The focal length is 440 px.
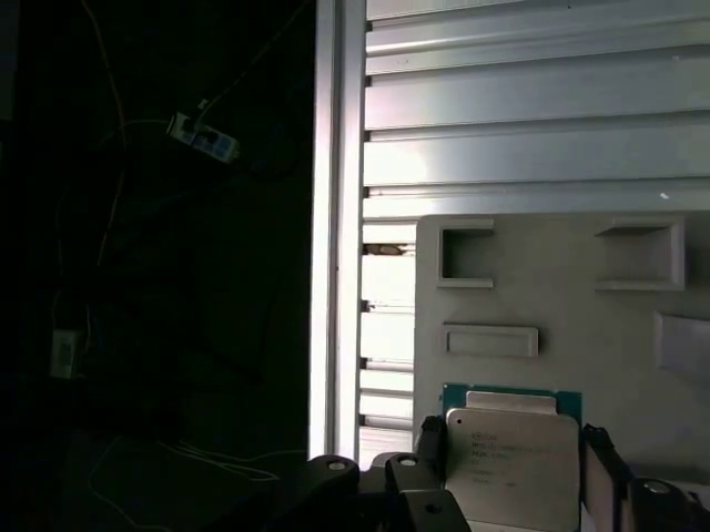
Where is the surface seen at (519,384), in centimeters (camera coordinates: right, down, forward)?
(10.3, 6.7, 26.9)

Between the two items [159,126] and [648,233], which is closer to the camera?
[648,233]

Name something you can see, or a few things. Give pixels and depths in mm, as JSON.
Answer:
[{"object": "straight edge rail", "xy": [338, 221], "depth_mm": 309}]

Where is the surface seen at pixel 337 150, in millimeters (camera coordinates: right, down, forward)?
(-11, -88, 310)

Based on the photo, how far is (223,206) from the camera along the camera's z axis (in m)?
1.158

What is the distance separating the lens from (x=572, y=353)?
263 millimetres

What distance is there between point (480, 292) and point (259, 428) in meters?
0.970

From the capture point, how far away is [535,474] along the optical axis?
0.138 m

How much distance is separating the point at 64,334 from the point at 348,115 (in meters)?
1.305

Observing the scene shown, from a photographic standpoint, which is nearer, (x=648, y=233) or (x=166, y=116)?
(x=648, y=233)

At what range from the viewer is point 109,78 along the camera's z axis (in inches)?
49.56

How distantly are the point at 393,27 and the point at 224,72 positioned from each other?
3.317 ft

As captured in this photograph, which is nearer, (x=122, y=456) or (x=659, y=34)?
(x=659, y=34)

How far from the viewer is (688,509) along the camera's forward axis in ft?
0.309

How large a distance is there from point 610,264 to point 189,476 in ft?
3.933

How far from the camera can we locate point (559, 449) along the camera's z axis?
0.137m

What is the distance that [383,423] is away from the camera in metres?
0.299

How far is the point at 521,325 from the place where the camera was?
270 millimetres
